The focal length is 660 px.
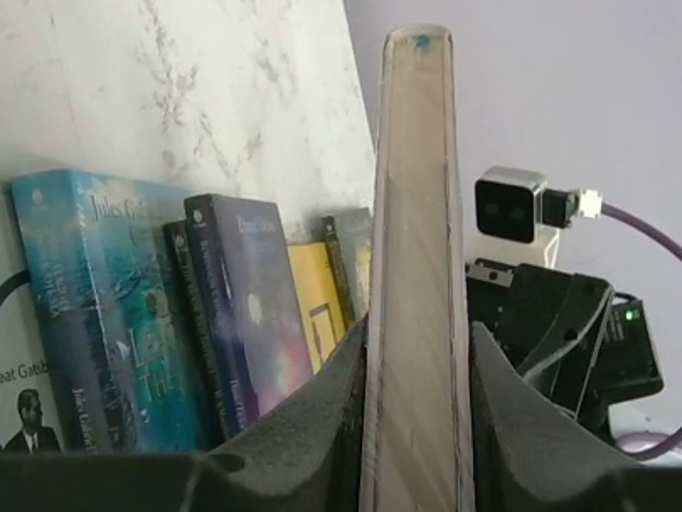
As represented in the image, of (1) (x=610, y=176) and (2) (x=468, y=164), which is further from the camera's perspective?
(2) (x=468, y=164)

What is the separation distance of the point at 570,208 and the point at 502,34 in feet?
1.654

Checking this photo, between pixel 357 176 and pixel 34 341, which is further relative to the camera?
pixel 357 176

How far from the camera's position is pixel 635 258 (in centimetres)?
80.7

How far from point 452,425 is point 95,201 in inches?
10.22

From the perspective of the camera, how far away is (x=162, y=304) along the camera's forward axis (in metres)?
0.372

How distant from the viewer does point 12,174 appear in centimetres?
31.2

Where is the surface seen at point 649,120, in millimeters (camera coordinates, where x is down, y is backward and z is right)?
(-169, -778, 383)

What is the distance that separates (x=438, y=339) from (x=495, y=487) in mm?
34

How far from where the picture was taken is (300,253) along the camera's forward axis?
1.877 feet

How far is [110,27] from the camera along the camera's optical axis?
17.46 inches

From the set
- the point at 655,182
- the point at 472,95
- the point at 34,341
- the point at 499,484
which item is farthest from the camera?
the point at 472,95

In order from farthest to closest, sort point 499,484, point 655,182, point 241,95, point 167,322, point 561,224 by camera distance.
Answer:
point 655,182, point 241,95, point 561,224, point 167,322, point 499,484

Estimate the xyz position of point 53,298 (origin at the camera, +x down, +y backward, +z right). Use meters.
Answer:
(0.019, -0.304, -0.124)

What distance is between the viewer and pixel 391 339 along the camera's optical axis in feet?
0.384

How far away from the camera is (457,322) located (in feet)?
0.388

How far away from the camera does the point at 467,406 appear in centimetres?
10.8

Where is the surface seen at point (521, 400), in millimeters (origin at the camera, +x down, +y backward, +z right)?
(21, -93, 26)

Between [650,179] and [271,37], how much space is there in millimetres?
488

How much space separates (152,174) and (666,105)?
0.625 metres

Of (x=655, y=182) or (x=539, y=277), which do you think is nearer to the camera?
(x=539, y=277)

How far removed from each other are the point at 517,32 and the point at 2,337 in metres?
0.724

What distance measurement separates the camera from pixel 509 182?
0.401 meters
